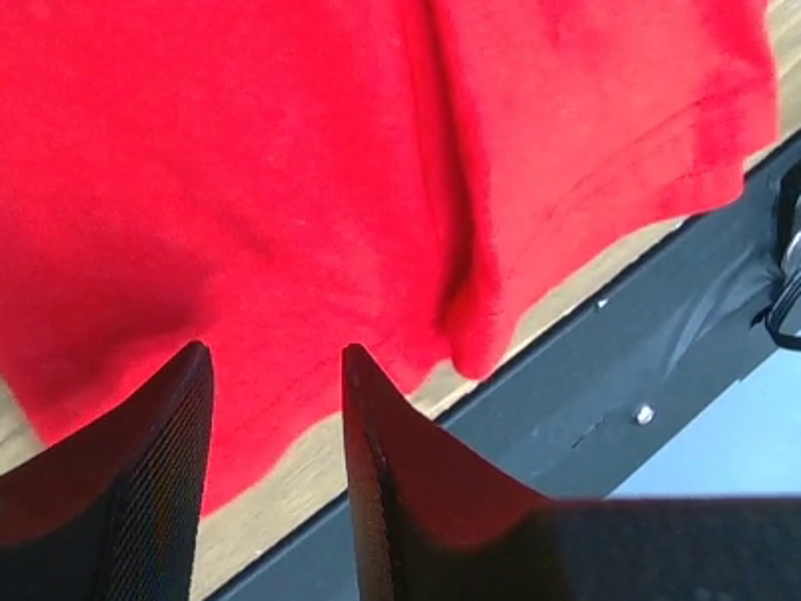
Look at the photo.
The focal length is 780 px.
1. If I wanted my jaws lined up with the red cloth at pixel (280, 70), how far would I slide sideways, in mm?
2 millimetres right
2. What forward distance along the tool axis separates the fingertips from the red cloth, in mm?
42 millimetres
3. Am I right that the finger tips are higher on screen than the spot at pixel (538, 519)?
yes
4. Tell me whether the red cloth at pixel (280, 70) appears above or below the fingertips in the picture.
above
